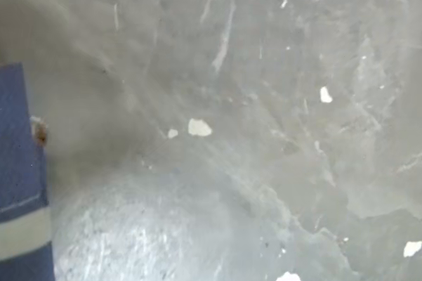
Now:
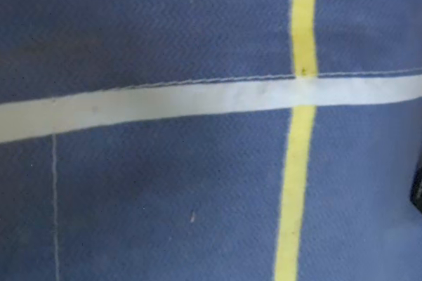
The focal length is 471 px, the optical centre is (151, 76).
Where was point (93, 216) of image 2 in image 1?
out of view
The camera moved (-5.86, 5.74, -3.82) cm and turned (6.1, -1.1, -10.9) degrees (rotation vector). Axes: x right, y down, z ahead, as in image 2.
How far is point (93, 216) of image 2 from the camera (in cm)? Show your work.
Match in image 1: out of view, so can't triangulate
Depth ≈ 12.1 cm
